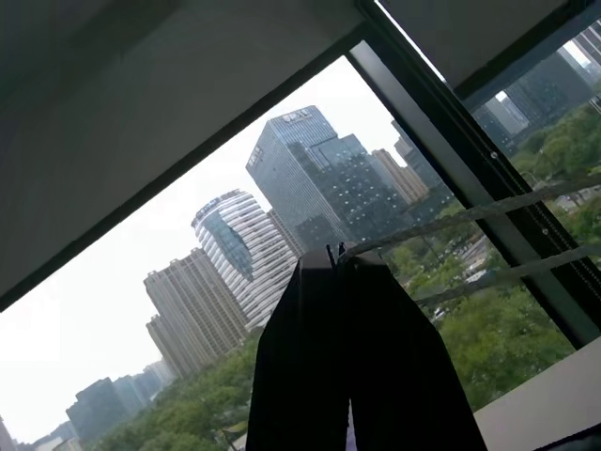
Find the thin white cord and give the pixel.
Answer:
(470, 213)

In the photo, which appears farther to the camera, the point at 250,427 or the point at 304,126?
the point at 304,126

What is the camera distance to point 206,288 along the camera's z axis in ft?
3.463

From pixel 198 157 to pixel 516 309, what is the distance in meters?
0.976

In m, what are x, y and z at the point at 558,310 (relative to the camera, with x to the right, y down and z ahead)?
(0.702, 0.220, 0.996)

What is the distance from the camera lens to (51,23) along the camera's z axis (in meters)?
0.963

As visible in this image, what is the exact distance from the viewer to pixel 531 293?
102.4 cm

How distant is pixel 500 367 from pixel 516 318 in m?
0.143

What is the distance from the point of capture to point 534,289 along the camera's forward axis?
1.023 metres

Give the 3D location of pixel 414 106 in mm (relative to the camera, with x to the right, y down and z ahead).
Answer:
(316, -339, 1018)

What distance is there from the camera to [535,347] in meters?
1.002

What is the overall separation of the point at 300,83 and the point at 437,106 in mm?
373

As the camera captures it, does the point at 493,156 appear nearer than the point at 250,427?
No

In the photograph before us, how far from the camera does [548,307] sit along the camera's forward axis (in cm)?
101.1

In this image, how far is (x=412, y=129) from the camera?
1.064 m

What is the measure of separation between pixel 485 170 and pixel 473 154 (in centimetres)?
5.2

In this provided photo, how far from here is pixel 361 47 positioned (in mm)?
1073
